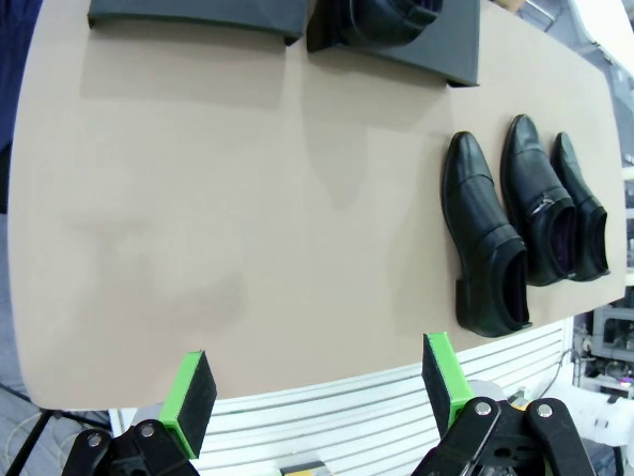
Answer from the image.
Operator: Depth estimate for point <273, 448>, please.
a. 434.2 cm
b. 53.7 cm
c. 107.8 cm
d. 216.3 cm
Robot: b.
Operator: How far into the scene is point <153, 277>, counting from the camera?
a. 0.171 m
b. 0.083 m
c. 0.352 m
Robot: c.
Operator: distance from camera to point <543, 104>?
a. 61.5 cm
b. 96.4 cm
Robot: a.
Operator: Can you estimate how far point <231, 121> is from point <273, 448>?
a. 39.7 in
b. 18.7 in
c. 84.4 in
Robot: b.
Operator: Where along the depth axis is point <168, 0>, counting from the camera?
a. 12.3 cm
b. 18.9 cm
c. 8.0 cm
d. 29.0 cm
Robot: d.
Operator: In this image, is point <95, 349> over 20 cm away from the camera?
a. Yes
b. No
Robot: a.
